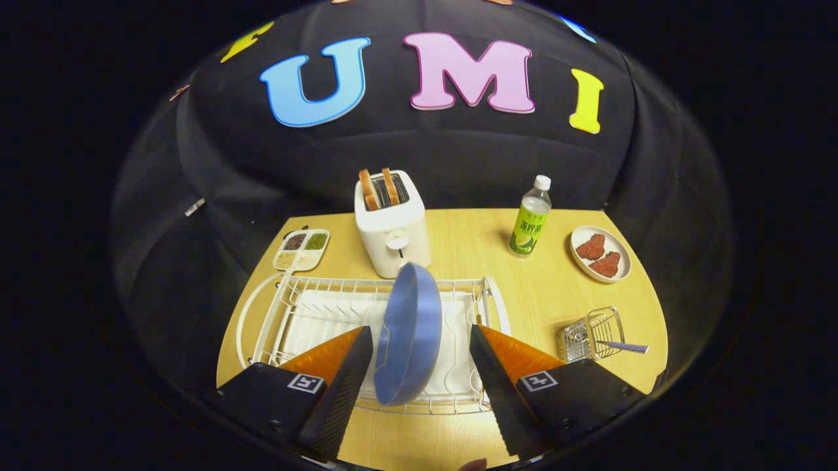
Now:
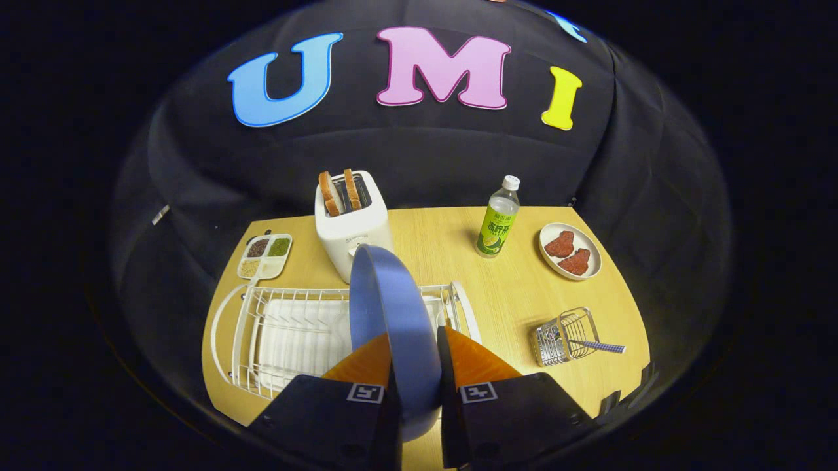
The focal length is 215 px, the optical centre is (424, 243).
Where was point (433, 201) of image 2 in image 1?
[468, 202]
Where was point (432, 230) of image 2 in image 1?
[467, 230]
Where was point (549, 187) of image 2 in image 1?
[581, 190]
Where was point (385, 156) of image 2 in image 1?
[421, 157]
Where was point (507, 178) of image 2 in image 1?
[538, 178]
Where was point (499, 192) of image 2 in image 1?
[531, 192]
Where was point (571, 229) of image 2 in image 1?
[602, 233]
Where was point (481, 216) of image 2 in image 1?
[514, 217]
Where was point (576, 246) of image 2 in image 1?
[607, 249]
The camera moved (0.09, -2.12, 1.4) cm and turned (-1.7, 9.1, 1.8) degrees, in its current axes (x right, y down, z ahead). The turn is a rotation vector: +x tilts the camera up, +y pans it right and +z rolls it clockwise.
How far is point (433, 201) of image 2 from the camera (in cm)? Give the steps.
In image 1: (468, 202)
Lens distortion: small
Without the rotation = (468, 202) rotated by (1.7, -9.1, -1.8) degrees = (432, 195)
Shift in y = 195 - 201 = -6 px, too small to triangulate
Depth ~ 68.7 cm
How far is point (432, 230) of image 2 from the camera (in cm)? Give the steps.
In image 1: (467, 230)
Lens distortion: small
Without the rotation = (467, 230) rotated by (1.7, -9.1, -1.8) degrees = (432, 223)
Shift in y = 223 - 230 = -7 px, too small to triangulate
Depth ~ 55.3 cm
